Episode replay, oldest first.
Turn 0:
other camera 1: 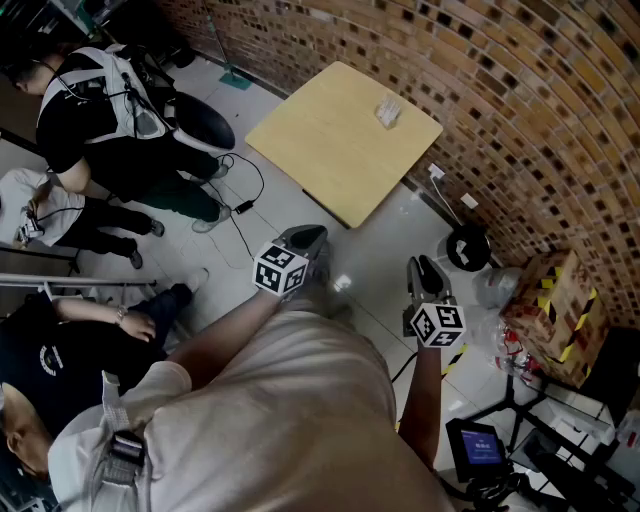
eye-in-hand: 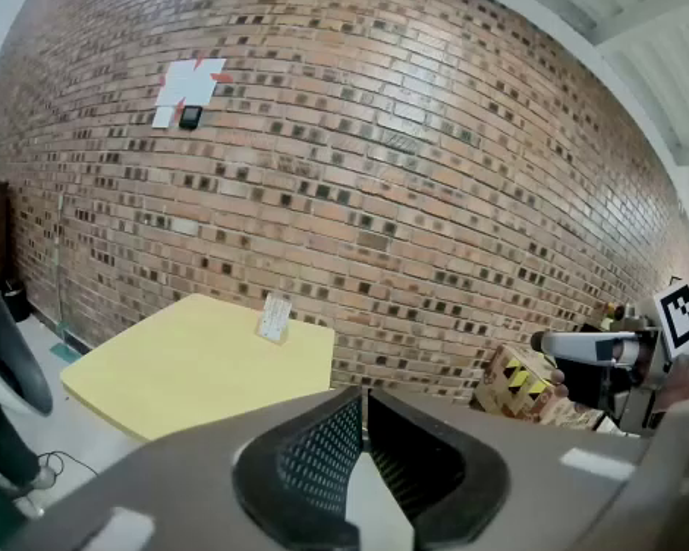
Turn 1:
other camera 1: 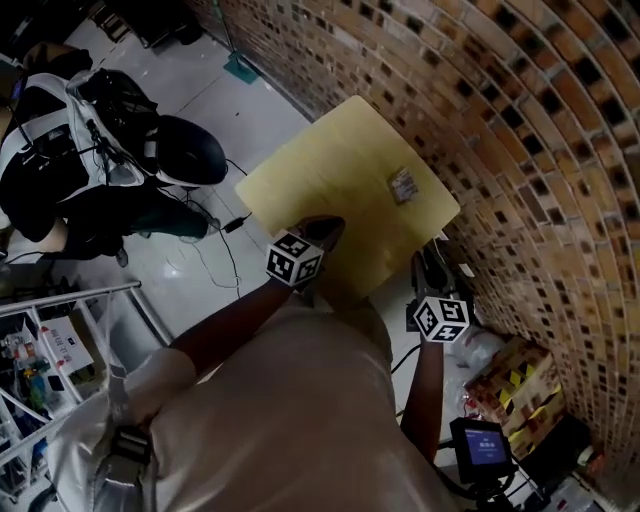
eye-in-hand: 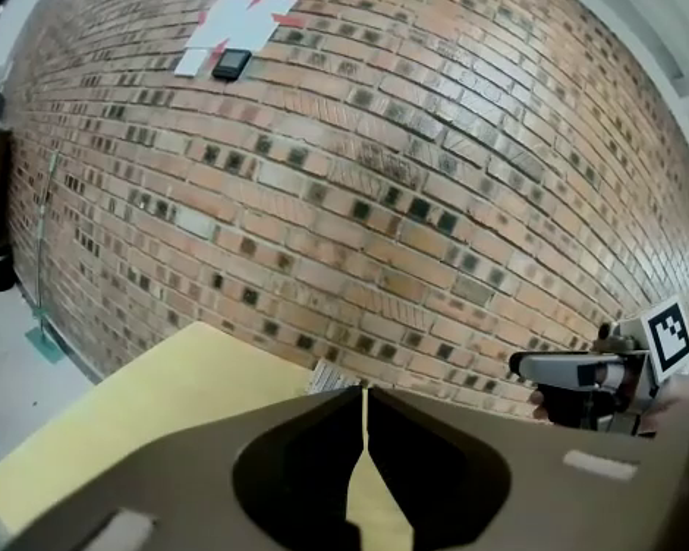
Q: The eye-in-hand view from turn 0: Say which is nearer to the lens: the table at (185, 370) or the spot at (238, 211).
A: the table at (185, 370)
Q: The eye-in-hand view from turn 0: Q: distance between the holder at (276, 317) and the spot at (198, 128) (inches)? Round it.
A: 31 inches
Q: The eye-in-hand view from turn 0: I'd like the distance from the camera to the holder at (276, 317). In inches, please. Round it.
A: 27 inches
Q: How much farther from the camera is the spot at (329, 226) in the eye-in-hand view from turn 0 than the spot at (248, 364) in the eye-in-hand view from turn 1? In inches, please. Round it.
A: 10 inches
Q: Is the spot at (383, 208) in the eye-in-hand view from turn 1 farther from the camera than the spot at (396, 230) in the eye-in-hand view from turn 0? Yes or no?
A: no
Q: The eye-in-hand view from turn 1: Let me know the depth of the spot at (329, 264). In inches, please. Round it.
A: 21 inches
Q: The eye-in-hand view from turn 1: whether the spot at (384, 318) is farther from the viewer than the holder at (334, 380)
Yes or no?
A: yes
